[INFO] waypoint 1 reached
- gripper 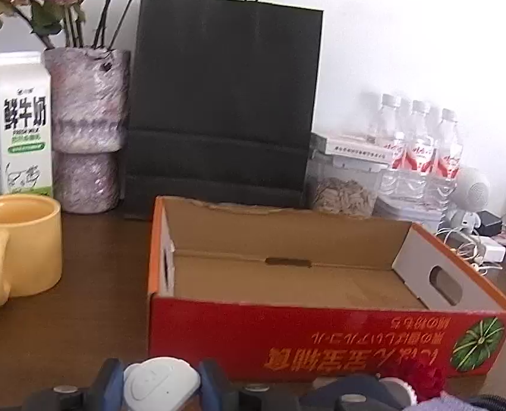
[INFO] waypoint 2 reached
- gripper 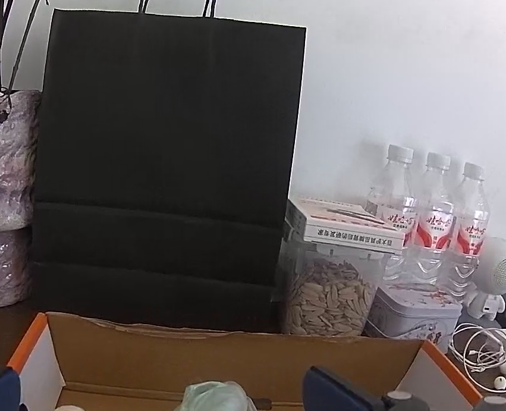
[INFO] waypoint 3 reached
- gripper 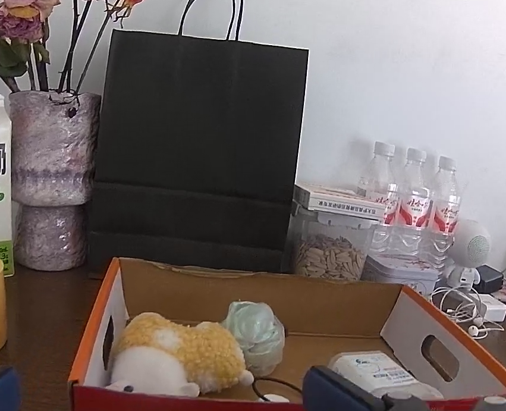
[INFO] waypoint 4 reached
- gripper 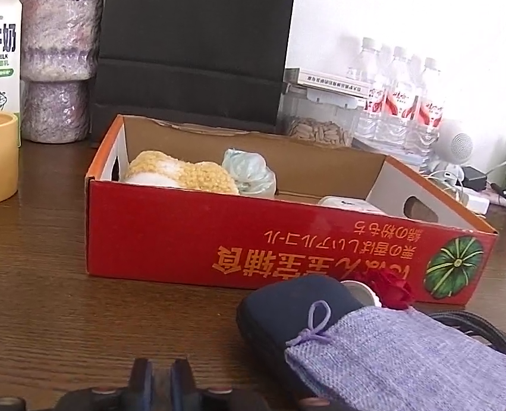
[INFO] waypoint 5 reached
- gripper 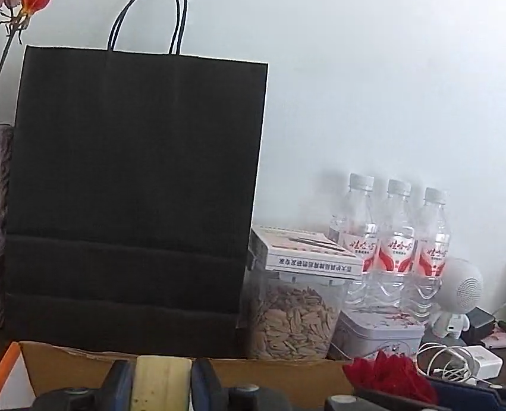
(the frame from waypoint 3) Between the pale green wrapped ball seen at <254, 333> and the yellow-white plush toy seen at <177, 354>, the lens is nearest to the yellow-white plush toy.
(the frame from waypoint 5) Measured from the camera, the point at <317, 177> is 592 mm away.
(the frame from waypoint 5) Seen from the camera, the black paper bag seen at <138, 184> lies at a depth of 434 mm.
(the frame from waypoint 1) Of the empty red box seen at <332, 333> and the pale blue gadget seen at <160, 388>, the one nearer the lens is the pale blue gadget.
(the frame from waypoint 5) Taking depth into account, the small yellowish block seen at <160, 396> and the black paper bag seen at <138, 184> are 333 mm apart.
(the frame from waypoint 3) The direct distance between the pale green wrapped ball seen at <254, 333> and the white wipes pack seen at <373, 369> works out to 106 mm.
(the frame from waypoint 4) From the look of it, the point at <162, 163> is 368 mm from the camera.
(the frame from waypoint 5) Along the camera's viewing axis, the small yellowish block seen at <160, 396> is 123 mm out.
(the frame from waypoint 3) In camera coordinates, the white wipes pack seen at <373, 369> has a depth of 338 mm.
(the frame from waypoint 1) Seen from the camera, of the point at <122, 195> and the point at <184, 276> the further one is the point at <122, 195>.
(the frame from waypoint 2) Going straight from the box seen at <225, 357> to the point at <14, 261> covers 267 mm.
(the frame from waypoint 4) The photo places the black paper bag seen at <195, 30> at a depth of 570 mm.
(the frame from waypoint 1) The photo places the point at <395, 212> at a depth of 668 mm.
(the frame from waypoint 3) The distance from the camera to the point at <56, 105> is 497 mm.
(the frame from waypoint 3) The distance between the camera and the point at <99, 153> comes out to 534 mm.
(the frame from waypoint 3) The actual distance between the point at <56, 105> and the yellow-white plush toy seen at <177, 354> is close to 352 mm.
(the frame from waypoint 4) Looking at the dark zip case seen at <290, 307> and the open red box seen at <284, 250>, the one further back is the open red box.
